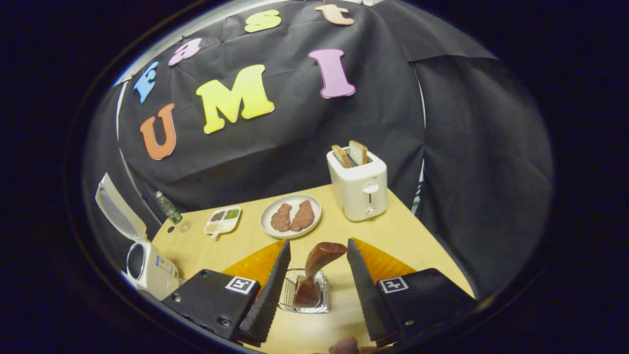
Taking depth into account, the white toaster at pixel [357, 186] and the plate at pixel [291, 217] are 25 centimeters apart.
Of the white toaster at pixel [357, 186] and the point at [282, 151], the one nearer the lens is the white toaster at pixel [357, 186].
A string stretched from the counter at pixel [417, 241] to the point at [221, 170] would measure 83 centimeters.
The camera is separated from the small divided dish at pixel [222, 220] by 51 centimeters.
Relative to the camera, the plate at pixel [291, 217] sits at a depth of 49 centimeters.
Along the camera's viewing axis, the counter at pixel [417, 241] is 29 centimeters out.
